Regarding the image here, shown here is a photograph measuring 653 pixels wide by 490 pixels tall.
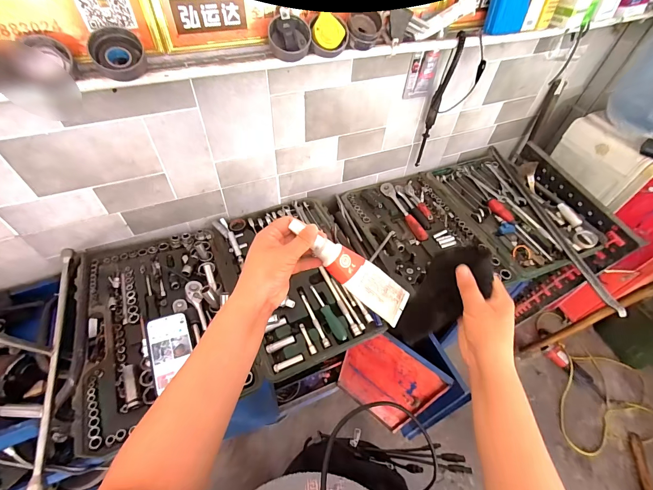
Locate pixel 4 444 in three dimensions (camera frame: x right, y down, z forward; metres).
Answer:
(-0.603, 0.374, 0.556)

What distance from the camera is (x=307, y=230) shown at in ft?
1.205

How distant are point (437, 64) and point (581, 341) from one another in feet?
4.929

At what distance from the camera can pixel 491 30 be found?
0.755 meters

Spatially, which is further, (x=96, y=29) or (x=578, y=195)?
(x=578, y=195)

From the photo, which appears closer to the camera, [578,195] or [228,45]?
[228,45]

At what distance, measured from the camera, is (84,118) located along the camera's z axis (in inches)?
21.56

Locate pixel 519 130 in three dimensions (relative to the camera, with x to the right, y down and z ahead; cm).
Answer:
(71.9, -42.6, 115.7)

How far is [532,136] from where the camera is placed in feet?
3.758

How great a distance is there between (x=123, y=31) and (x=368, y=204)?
0.693 metres

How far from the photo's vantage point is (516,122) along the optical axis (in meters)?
1.128

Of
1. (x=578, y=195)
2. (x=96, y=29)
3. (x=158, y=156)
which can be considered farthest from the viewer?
(x=578, y=195)

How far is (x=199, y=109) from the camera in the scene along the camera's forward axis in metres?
0.633

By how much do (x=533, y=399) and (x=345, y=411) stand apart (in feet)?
2.593

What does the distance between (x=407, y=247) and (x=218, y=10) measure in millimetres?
681

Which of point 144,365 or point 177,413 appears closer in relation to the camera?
point 177,413

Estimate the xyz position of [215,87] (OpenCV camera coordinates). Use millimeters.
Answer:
(-229, -322, 623)

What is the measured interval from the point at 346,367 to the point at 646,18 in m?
1.447

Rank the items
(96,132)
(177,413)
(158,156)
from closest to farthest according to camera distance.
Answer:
(177,413)
(96,132)
(158,156)

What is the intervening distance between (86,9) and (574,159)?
1.399m

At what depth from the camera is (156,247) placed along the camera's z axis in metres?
0.790

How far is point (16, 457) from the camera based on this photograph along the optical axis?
0.591m

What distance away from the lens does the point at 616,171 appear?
98.0 cm
